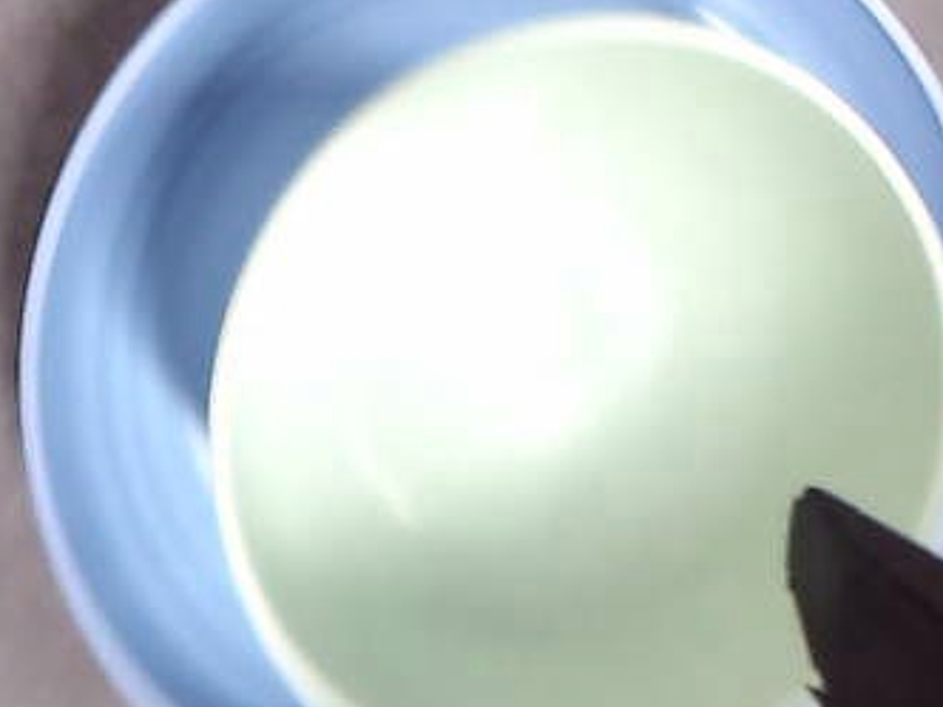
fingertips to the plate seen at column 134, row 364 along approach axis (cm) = 12
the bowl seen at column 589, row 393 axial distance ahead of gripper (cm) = 14
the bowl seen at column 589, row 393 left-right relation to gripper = right
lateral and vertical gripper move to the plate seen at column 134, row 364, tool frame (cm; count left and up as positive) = [+4, -4]
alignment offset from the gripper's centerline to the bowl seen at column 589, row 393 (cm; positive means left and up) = [-5, -6]
